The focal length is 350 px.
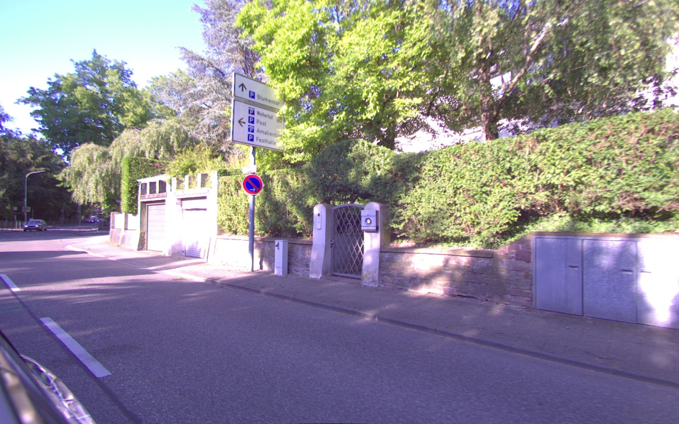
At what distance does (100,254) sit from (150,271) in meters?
7.22

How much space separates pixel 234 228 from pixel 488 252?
8.27 metres

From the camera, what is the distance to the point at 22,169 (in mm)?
67140

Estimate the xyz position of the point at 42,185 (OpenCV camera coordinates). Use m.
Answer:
(-56.43, -4.71, 68.19)

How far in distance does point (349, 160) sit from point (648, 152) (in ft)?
17.8

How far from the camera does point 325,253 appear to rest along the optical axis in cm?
892

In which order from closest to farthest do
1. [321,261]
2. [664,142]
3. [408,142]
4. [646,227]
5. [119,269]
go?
[664,142] → [646,227] → [321,261] → [119,269] → [408,142]

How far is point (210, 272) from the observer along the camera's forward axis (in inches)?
434

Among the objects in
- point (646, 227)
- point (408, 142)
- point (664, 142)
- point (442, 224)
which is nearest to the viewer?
point (664, 142)

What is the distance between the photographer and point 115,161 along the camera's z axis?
19433mm

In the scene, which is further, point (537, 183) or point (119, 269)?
point (119, 269)

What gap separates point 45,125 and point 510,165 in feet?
127

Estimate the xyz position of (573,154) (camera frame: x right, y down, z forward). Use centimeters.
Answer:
(384, -87, 567)

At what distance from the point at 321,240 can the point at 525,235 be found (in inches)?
182

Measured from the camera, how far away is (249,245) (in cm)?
1118

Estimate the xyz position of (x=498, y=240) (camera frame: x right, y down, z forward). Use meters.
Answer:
(3.08, 0.54, 6.61)

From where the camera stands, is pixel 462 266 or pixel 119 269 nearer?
pixel 462 266

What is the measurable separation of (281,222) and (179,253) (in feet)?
22.4

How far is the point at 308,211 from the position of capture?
31.5 feet

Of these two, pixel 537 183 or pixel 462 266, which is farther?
pixel 462 266

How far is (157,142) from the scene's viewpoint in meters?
19.4

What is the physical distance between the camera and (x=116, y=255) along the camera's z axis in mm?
16435

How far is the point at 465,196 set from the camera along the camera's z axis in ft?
22.8
